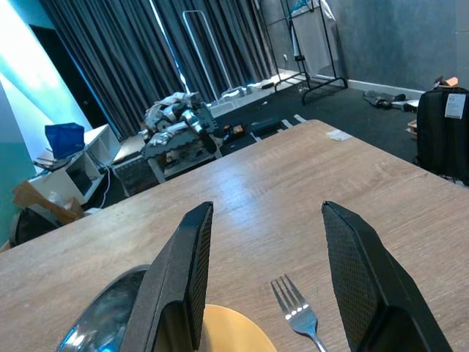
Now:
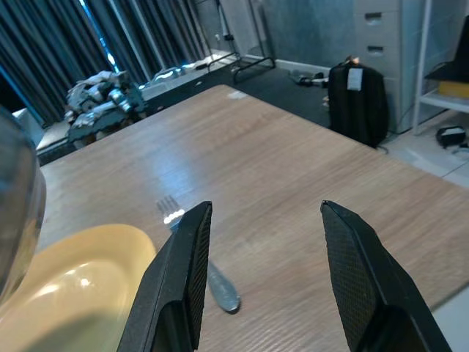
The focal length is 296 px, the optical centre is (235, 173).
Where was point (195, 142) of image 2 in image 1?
[297, 193]
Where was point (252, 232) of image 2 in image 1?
out of view
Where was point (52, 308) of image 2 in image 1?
out of view
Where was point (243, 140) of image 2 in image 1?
[363, 199]
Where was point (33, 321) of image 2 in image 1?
out of view
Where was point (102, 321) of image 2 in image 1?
out of view
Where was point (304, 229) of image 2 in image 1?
out of view
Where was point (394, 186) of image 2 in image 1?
out of view
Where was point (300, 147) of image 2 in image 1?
[456, 225]
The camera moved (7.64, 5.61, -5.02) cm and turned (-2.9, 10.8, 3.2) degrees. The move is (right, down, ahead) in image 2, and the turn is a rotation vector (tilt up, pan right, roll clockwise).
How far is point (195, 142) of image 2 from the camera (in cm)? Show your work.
Match in image 1: (297, 193)
Lens distortion: small
Without the rotation = (297, 193) rotated by (2.9, -10.8, -3.2) degrees = (241, 176)
Shift in x = 241 - 195 = 46 px
Pixels from centre = 241 - 235 = 6 px
Depth = (focal length × move right - pixels from centre × move ahead) / shift = (296 × 7.64 - 6 × (-5.02)) / 46 = (2261.44 - (-30.12)) / 46 = 2291.56 / 46 = 49.8 cm
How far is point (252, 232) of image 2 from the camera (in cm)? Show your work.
Match in image 1: out of view, so can't triangulate
Estimated depth ≈ 27.6 cm
